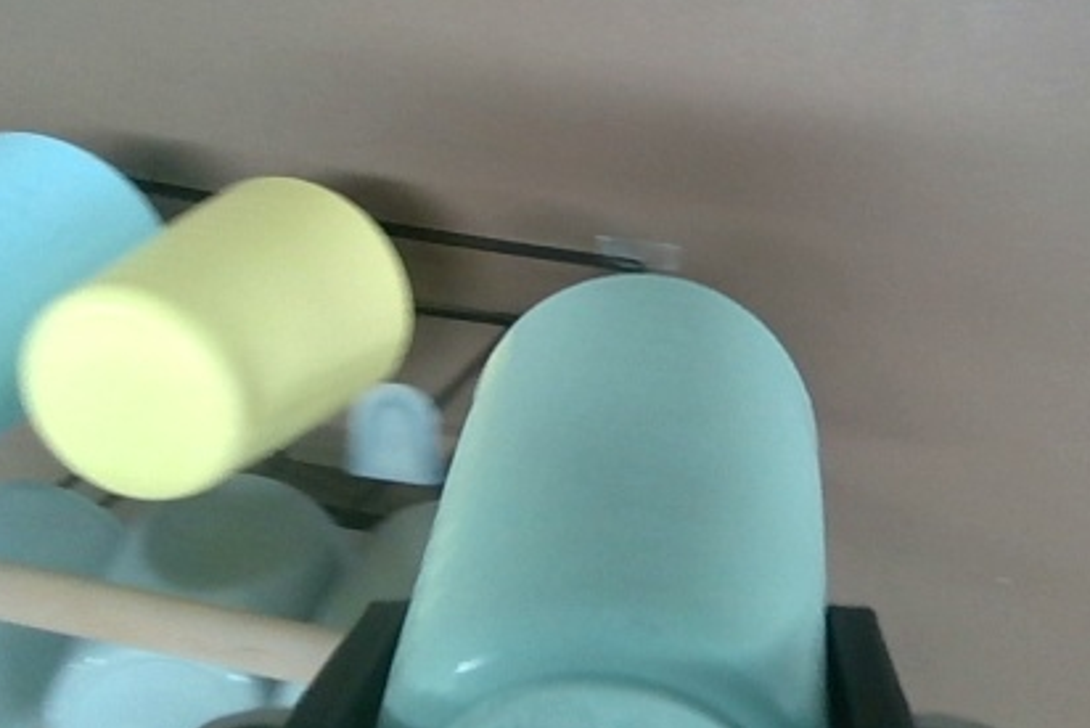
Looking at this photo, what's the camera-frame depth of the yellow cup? The depth is 0.252 metres.
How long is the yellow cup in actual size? Probably 0.104 metres.
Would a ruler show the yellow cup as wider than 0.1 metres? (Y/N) N
